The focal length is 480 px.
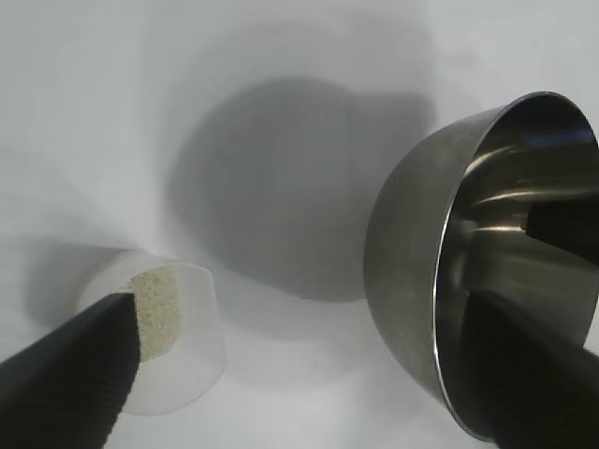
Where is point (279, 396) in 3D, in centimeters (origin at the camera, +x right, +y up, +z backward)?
(-2.0, -14.0, -37.0)

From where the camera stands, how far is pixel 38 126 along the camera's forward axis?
0.886ft

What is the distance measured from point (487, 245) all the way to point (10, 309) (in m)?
0.336

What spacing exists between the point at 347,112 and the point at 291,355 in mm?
198

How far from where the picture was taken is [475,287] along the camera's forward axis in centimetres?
39.4

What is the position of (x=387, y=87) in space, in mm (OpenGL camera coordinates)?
(70, 107, -414)

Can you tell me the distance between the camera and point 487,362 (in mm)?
103

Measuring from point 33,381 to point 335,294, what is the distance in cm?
31.9

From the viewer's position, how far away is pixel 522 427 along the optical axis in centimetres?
9.0

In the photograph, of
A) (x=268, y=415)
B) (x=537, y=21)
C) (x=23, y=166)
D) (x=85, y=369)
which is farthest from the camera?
(x=537, y=21)

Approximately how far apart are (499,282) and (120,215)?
0.288m

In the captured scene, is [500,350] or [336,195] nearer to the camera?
[500,350]

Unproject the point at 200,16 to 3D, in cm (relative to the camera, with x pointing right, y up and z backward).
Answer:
(-6.9, 13.0, -32.2)

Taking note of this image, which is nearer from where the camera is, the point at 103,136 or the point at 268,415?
the point at 103,136

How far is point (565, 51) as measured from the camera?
0.557 m

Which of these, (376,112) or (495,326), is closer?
(495,326)

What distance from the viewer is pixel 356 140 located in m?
0.397

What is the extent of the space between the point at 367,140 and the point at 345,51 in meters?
0.073

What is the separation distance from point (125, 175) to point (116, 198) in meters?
0.015

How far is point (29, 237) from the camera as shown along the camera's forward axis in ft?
0.886

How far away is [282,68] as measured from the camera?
14.11 inches

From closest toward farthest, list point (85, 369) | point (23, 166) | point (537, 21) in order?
point (85, 369), point (23, 166), point (537, 21)

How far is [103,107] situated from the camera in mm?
289
